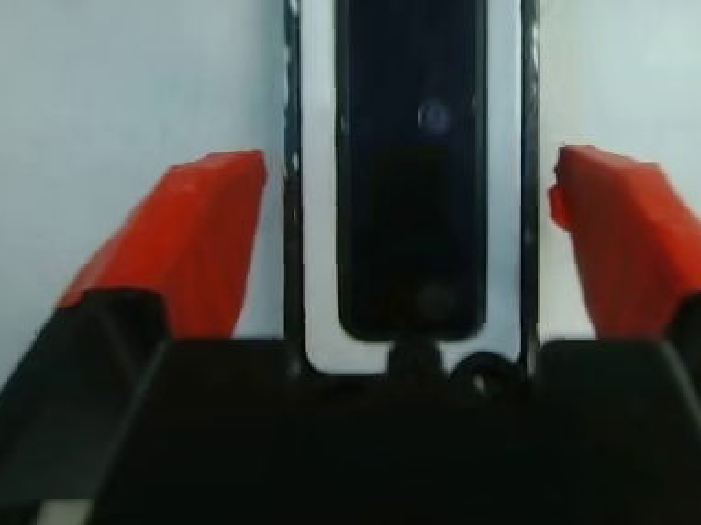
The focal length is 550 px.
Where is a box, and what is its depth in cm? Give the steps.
Position in the image: (312, 101)
Endpoints: (291, 107), (535, 106)
Apparent size = √((535 - 291)² + (107 - 106)²) = 244 px
True size ≈ 4.8 cm
Distance = focal length · true size / apparent size = 550 · 4.8 / 244 = 10.8 cm
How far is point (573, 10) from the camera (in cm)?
12.9
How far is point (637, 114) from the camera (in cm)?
13.0
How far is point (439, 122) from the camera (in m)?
0.109
